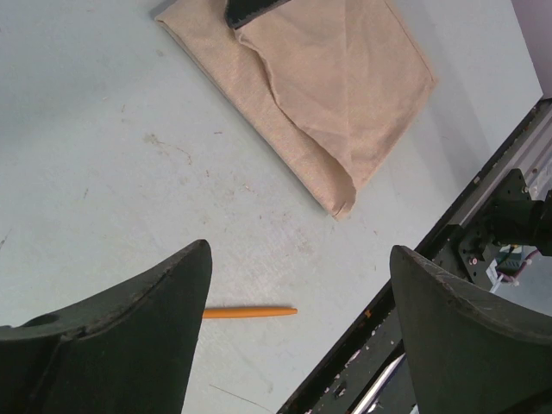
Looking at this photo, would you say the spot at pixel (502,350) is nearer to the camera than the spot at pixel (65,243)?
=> Yes
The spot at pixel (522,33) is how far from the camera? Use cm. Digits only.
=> 62.0
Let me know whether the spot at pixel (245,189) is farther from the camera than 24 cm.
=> Yes
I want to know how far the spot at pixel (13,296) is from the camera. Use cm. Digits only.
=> 26.0
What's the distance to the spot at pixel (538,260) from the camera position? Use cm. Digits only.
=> 58.7
